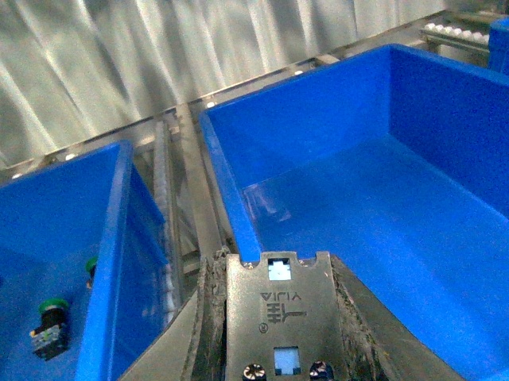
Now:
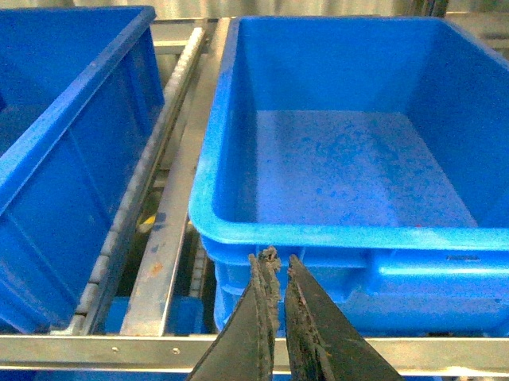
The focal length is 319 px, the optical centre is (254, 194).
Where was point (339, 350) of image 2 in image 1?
on the gripper
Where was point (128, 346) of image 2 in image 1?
out of view
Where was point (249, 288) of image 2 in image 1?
on the gripper
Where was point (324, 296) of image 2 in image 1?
on the gripper
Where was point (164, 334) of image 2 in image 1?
out of view
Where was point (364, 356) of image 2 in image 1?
on the gripper
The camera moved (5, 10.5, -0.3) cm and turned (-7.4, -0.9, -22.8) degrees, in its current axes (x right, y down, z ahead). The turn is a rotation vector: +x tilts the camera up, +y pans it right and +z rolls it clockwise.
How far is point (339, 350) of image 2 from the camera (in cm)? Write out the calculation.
Match in image 1: it moves with the camera, so can't triangulate
Estimated depth ≈ 6.3 cm
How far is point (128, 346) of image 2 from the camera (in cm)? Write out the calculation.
Match in image 1: out of view, so can't triangulate
Estimated depth ≈ 30.4 cm
